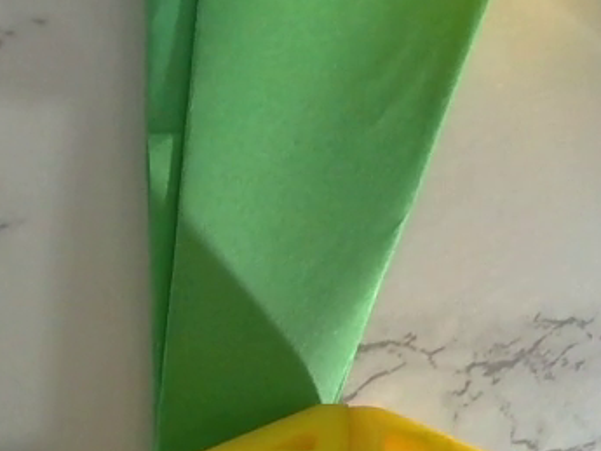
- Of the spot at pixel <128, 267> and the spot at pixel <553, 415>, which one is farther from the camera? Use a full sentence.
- Of the spot at pixel <553, 415> and the spot at pixel <128, 267>, the one sitting further away is the spot at pixel <553, 415>.
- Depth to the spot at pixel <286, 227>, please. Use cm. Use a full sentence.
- The spot at pixel <286, 227> has a depth from the camera of 8.6 cm.
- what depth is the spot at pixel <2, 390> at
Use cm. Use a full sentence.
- Seen from the camera, the spot at pixel <2, 390> lies at a depth of 7.3 cm.
